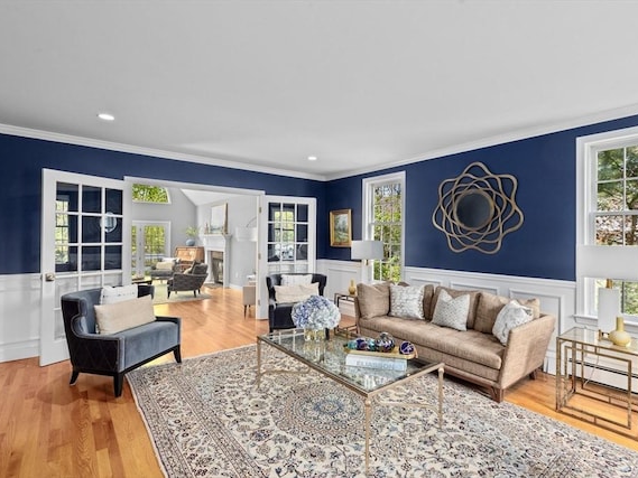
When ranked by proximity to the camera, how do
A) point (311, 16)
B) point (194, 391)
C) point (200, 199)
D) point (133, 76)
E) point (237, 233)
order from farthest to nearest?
point (200, 199) > point (237, 233) > point (194, 391) > point (133, 76) > point (311, 16)

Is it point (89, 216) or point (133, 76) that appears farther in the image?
point (89, 216)

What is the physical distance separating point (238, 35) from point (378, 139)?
2371 mm

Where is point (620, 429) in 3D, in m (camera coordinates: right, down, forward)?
(2.17, 1.37, 2.41)

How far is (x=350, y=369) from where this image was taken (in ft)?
7.85

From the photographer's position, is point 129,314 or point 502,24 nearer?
point 502,24

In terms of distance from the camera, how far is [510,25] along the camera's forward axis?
186 cm

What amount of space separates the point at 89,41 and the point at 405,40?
1888mm

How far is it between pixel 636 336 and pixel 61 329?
5.70 m

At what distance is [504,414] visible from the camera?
260 centimetres

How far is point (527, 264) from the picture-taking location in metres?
3.67

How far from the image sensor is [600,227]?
3242 mm

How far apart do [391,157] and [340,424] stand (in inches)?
144

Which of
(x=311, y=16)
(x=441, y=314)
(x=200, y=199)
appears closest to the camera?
(x=311, y=16)

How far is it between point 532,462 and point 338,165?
440 cm

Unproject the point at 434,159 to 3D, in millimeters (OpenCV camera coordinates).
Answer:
(1577, -1083, 4643)

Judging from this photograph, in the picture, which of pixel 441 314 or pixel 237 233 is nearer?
pixel 441 314

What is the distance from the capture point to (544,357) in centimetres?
333

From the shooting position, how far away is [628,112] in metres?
2.97

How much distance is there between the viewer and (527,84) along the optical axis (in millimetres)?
2575

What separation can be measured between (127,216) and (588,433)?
16.5 feet

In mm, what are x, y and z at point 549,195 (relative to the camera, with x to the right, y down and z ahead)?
(2387, -451, 3483)

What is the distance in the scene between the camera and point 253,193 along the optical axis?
18.6 ft
